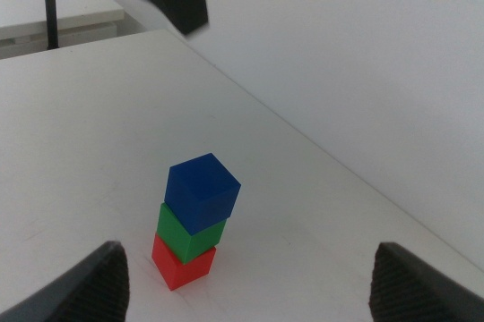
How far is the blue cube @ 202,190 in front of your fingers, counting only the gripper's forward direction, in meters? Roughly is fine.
0.23 meters

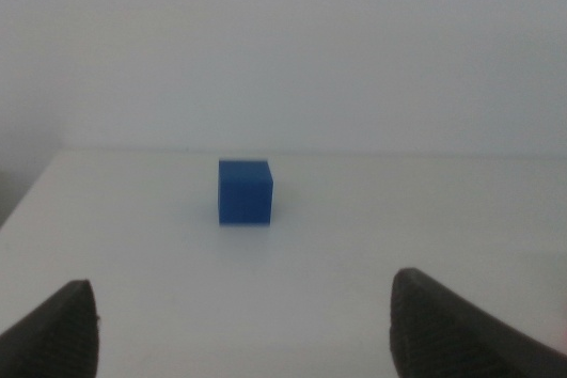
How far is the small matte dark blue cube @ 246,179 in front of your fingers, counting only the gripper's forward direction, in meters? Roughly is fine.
0.34 meters

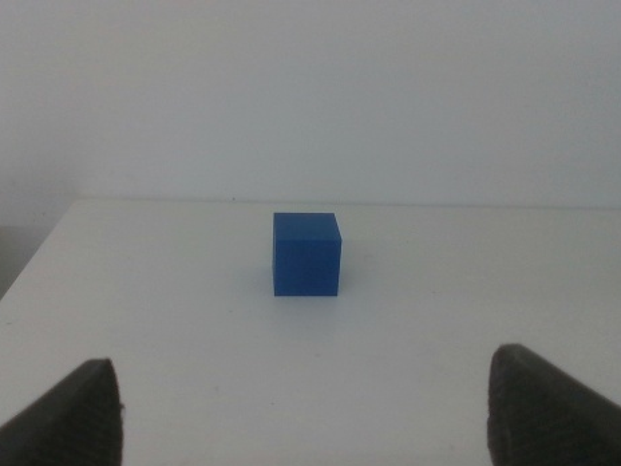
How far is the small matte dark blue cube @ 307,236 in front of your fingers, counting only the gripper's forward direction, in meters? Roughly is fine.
0.34 meters

